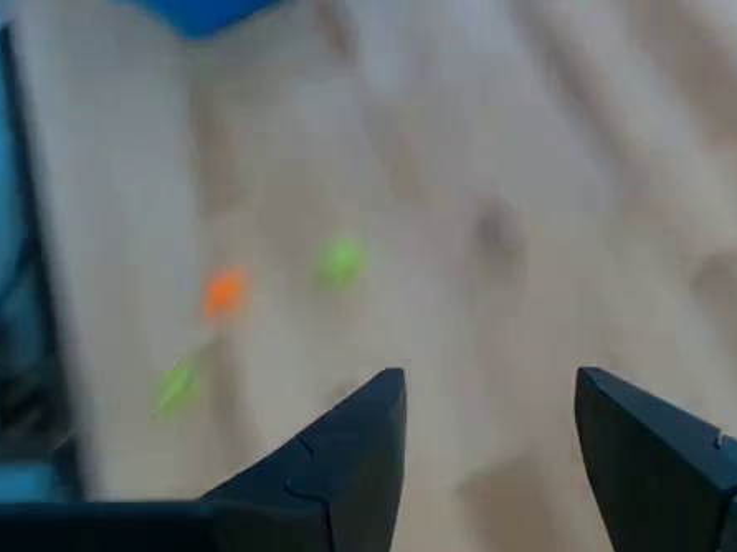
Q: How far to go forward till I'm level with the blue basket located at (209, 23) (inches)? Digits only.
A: 11.2
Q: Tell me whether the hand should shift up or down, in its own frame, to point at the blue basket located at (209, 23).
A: up
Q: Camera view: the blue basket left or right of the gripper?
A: left
